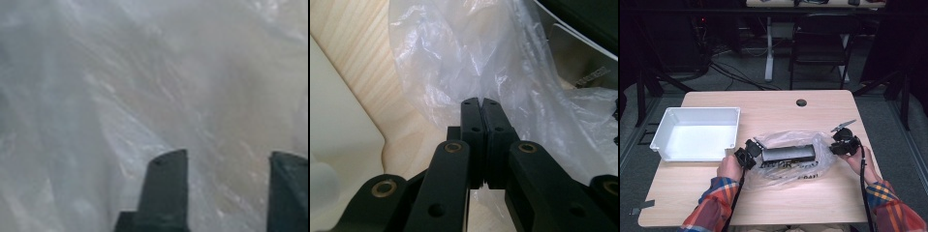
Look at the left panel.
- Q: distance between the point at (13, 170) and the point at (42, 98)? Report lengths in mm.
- 22 mm
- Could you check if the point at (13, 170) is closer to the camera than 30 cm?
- yes
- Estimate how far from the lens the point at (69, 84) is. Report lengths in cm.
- 13.2 cm
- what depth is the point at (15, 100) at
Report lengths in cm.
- 13.1 cm
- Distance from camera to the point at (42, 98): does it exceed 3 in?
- yes
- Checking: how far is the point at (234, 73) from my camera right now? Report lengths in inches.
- 5.0 in
